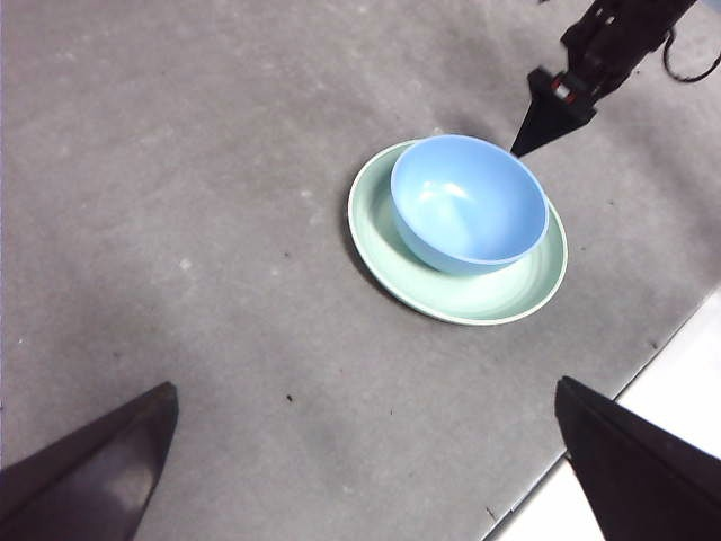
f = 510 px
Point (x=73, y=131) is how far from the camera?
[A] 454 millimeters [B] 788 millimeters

[A]

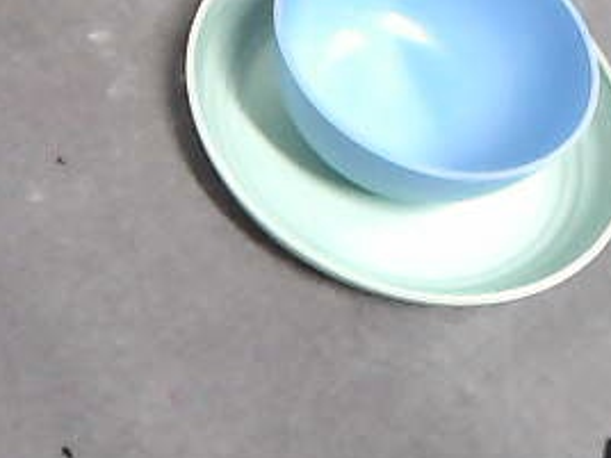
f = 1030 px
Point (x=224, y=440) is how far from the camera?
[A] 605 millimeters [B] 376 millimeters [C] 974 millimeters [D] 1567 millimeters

[B]

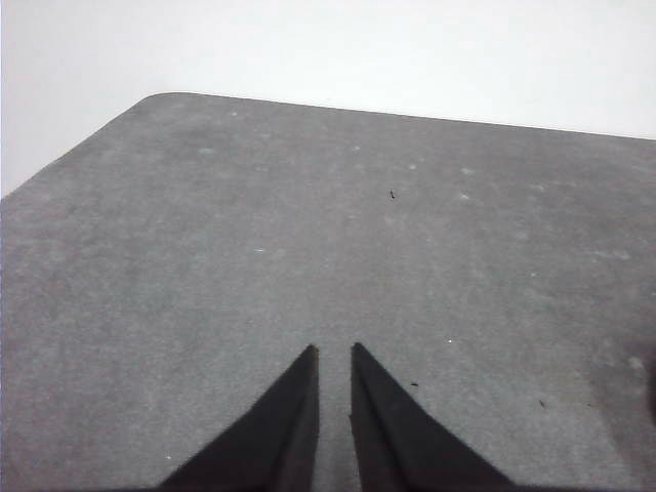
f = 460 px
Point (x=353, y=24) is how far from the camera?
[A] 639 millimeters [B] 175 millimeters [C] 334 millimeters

[A]

